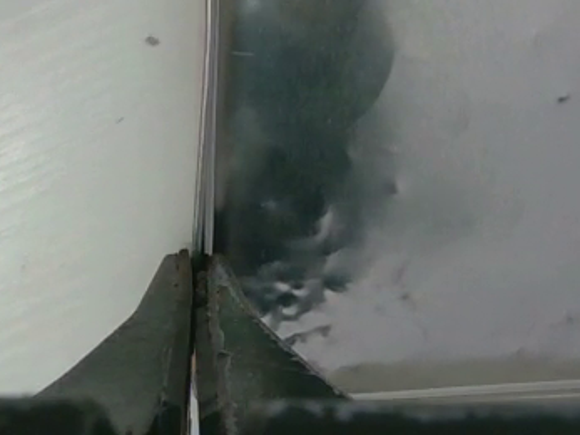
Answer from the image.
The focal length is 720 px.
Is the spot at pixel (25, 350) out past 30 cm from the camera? no
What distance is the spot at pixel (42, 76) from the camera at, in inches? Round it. 5
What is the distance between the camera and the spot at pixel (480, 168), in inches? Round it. 6
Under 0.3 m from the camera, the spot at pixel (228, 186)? yes
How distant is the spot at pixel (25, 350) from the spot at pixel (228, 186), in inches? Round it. 2
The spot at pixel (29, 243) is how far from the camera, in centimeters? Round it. 15
